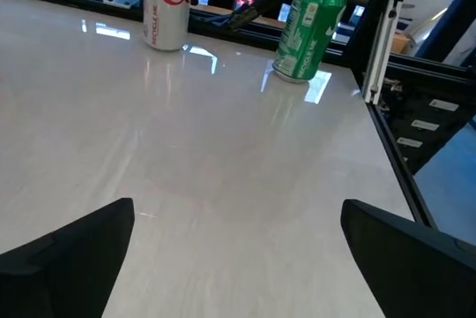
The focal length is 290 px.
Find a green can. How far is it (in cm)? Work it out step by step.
Pixel: (316, 14)
Edges: (284, 29), (327, 44)
Apparent size = √((327 − 284)² + (44 − 29)²) = 46 px
True size ≈ 6.2 cm
Depth = focal length × true size ÷ apparent size = 290 × 6.2 ÷ 46 = 39.1 cm
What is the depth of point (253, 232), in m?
0.23
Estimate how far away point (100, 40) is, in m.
0.43
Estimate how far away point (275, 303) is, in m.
0.20
